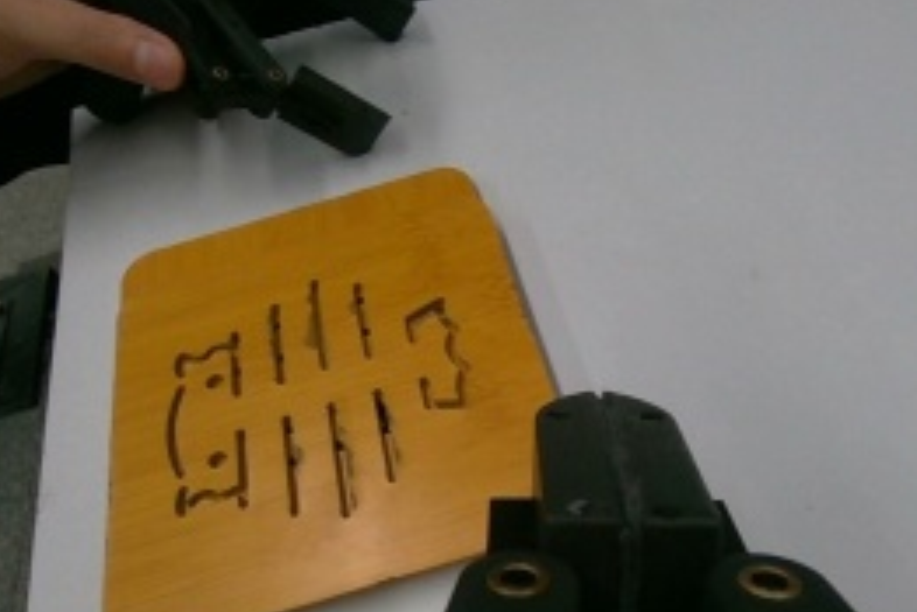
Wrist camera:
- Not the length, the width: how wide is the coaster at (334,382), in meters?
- About 0.14 meters.
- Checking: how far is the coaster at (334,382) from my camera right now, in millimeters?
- About 246 millimeters.
